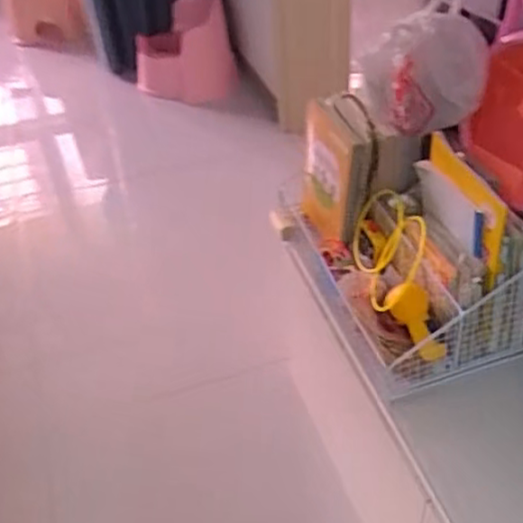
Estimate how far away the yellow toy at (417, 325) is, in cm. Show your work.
Opposite edges: (402, 283), (428, 361)
Real size ≈ 10.4 cm
Apparent size = √((428 − 402)² + (361 − 283)²) = 82 px
Focal length ≈ 700 px
Distance = focal length × real size / apparent size = 700 × 10.4 / 82 = 88.8 cm
